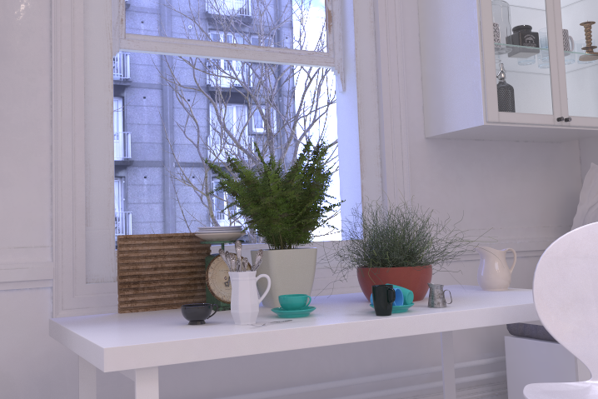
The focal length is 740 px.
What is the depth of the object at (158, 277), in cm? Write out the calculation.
Endpoints: (117, 273), (205, 273)
Real size: about 27.7 cm
Size in the image = 205 - 117 = 88 px
Depth = focal length * real size / size in the image = 740 * 27.7 / 88 = 232.9 cm
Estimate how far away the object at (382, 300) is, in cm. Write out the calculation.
Endpoints: (383, 284), (383, 315)
Real size: about 8.1 cm
Size in the image = 315 - 284 = 31 px
Depth = focal length * real size / size in the image = 740 * 8.1 / 31 = 193.4 cm
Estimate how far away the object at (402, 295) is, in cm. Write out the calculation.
Endpoints: (398, 285), (398, 306)
Real size: about 5.6 cm
Size in the image = 306 - 285 = 21 px
Depth = focal length * real size / size in the image = 740 * 5.6 / 21 = 197.3 cm
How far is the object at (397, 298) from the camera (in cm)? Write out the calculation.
Endpoints: (370, 296), (404, 296)
Real size: about 9.0 cm
Size in the image = 404 - 370 = 34 px
Depth = focal length * real size / size in the image = 740 * 9.0 / 34 = 195.9 cm
